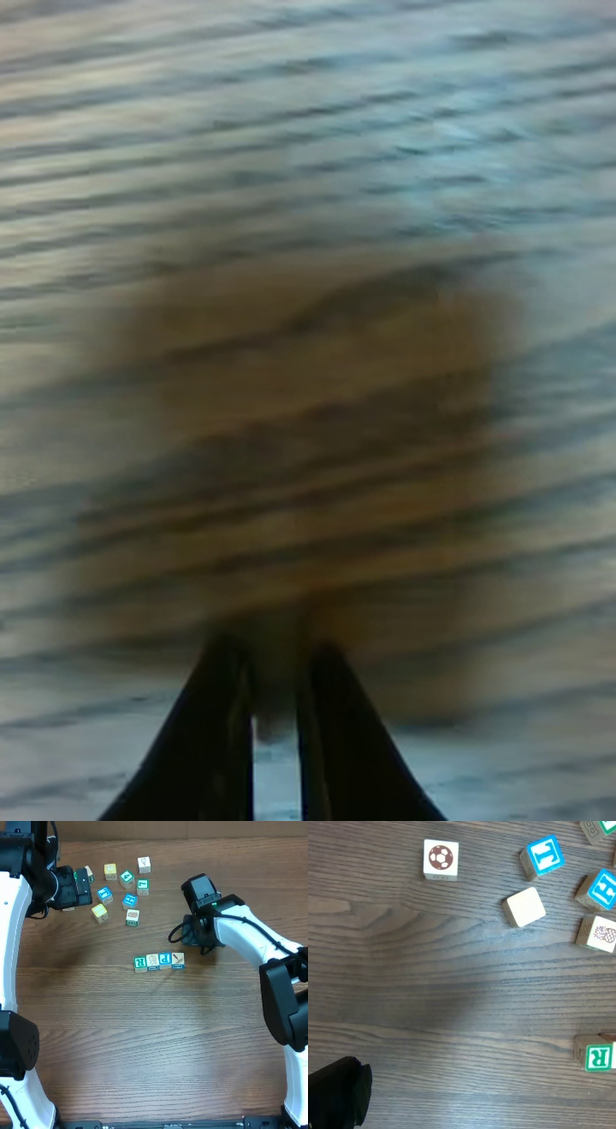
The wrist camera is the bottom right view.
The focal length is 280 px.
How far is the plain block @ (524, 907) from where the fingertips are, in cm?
Roughly 19.7 centimetres.
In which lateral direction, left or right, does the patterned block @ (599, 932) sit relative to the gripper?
It's right for the patterned block @ (599, 932).
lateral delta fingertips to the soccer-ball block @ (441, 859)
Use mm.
Something like 51 millimetres to the left.
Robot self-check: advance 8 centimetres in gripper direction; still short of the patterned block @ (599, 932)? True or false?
true
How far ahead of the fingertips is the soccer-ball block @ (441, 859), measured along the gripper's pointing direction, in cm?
Roughly 19.8 centimetres ahead of the tips.
